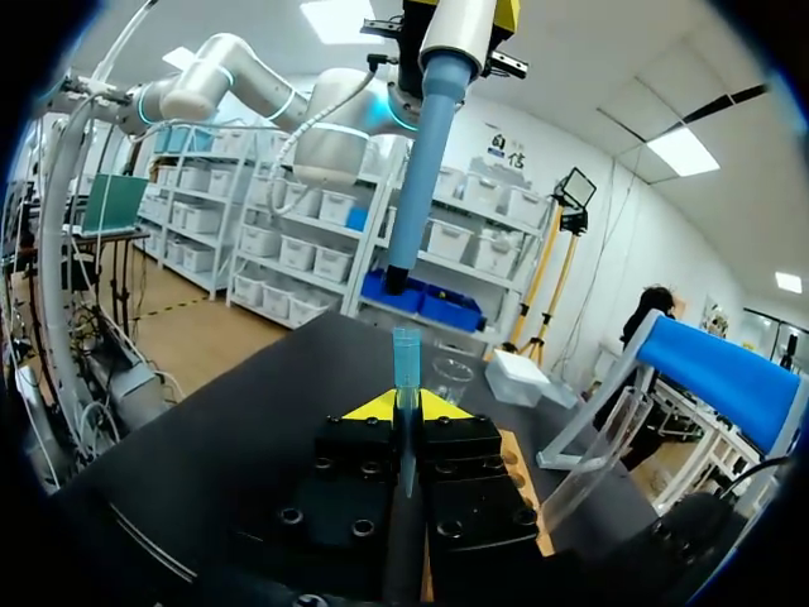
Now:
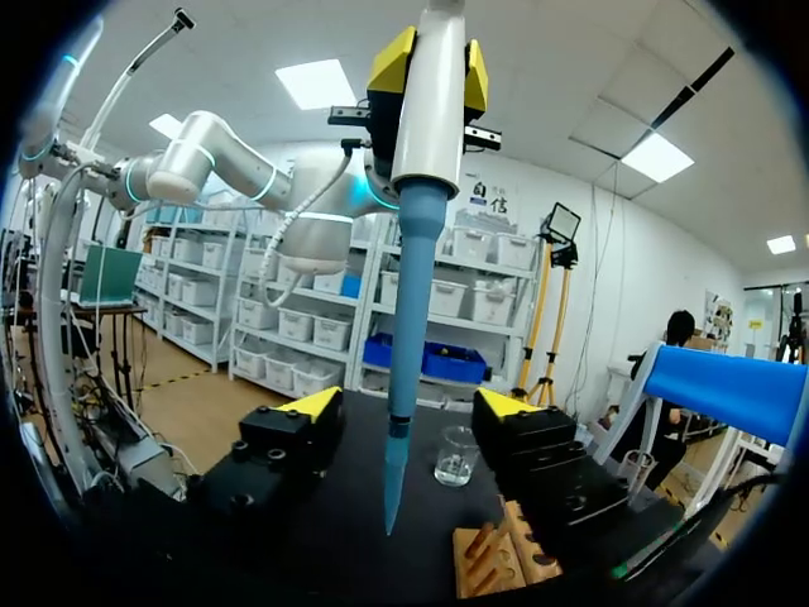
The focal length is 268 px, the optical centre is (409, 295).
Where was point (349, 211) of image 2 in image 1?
[366, 128]
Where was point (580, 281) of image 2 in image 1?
[586, 250]
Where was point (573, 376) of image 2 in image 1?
[564, 343]
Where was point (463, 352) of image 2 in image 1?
[460, 298]
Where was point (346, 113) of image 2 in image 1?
[378, 25]
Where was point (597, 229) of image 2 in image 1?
[610, 204]
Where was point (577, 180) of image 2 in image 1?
[598, 151]
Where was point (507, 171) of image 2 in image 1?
[529, 128]
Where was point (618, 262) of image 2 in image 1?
[627, 241]
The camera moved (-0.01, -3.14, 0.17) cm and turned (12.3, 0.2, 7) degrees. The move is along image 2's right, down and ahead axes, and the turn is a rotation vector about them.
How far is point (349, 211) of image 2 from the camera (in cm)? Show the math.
In image 1: (366, 128)
Lens distortion: too large to triangulate
Estimated depth ≈ 35.5 cm
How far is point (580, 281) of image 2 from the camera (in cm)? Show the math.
In image 1: (586, 250)
Lens distortion: too large to triangulate
Estimated depth ≈ 221.0 cm
